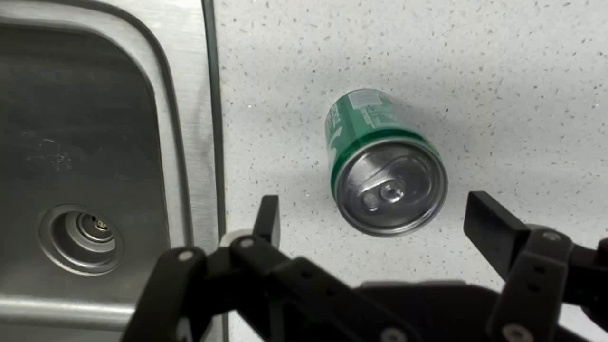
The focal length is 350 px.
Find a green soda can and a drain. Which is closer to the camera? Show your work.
Green soda can: at (387, 170), depth ≈ 17.0 cm
Drain: at (81, 240), depth ≈ 49.0 cm
Compare the depths: 17.0 < 49.0
Answer: green soda can
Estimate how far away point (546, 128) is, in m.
0.263
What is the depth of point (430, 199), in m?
0.177
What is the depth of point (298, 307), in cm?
8.6
